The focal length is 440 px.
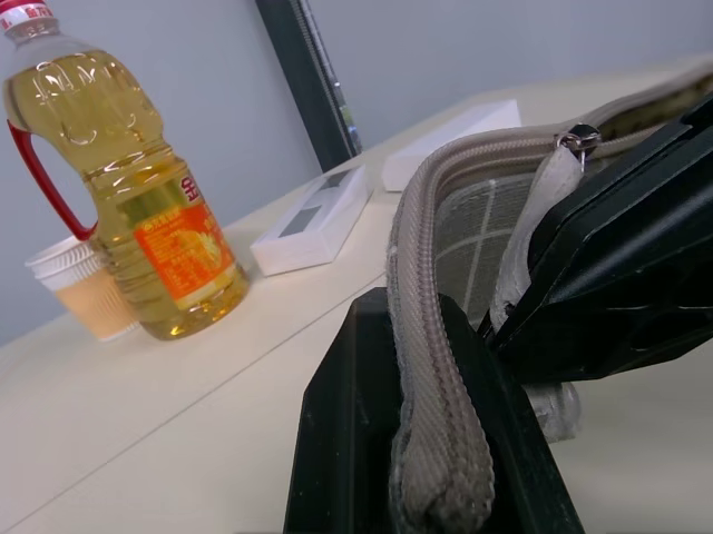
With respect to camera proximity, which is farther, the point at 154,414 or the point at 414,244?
the point at 154,414

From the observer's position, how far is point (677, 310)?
6.8cm

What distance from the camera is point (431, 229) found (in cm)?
7.8

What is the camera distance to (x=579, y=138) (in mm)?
91

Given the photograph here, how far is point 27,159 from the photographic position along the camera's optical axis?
330 mm

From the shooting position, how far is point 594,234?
0.064 m

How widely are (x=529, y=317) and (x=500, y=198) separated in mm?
37

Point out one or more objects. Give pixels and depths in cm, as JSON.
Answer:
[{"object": "grid pouch", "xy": [474, 238], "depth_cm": 10.1}]

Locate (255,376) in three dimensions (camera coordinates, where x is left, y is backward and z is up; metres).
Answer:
(0.063, -0.273, -0.067)

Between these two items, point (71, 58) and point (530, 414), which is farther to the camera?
point (71, 58)

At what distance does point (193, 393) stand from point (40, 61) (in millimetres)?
253

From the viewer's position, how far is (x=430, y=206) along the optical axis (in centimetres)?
8.1

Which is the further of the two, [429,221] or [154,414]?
[154,414]

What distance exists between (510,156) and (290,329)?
0.240 m

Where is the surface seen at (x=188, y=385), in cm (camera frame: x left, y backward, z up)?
(11.3, -29.5, -7.9)

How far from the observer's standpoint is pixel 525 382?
79mm

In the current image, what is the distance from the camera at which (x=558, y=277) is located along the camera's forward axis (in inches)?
2.62

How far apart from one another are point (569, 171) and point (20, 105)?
0.359 metres
